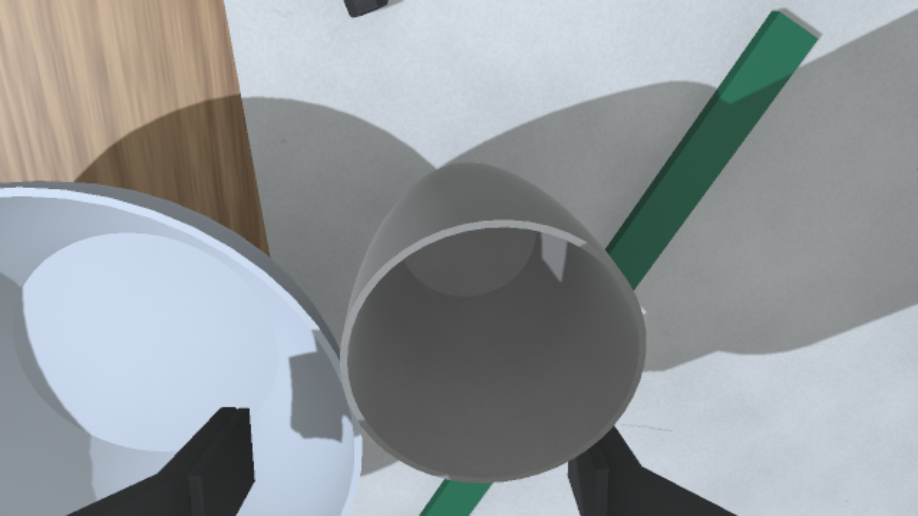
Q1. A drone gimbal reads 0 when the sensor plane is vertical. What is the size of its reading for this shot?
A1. 65°

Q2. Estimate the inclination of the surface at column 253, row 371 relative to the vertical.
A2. 90°

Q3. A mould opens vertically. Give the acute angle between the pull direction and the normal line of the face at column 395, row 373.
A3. 85°

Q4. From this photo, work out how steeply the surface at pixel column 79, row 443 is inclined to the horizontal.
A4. 45°

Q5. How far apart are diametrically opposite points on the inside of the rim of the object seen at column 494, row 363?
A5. 4cm

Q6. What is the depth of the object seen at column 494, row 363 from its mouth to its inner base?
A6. 5cm

